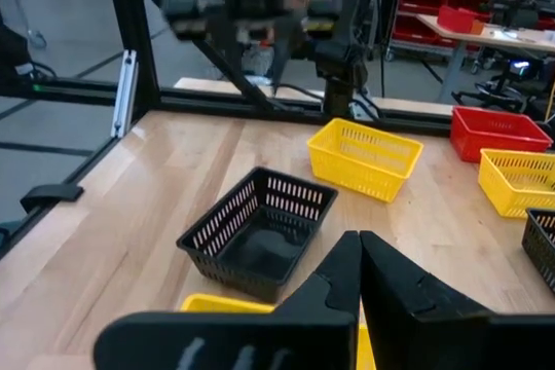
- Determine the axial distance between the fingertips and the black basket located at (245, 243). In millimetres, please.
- 237 millimetres from the fingertips.
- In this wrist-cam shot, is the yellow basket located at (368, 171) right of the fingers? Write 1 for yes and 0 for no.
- 1
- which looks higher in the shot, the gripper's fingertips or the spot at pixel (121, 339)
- The gripper's fingertips are higher in the shot.
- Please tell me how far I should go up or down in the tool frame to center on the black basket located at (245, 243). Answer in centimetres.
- The TCP, moving up or down in gripper coordinates to center on the black basket located at (245, 243), needs to go 13.8 centimetres down.
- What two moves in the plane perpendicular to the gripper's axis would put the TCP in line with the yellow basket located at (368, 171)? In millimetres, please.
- It's 46 millimetres to the right and 82 millimetres down.
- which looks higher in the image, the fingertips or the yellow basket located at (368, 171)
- In the image, the yellow basket located at (368, 171) appears higher than the fingertips.
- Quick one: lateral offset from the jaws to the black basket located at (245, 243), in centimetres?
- 10.4 centimetres to the left.
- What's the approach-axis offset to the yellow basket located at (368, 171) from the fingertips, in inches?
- Something like 13.0 inches.
